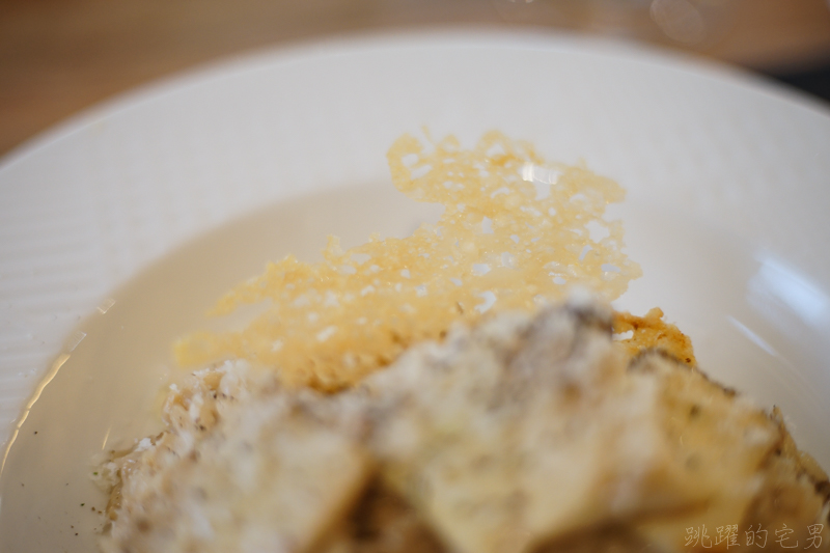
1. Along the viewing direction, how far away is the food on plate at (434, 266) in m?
0.121
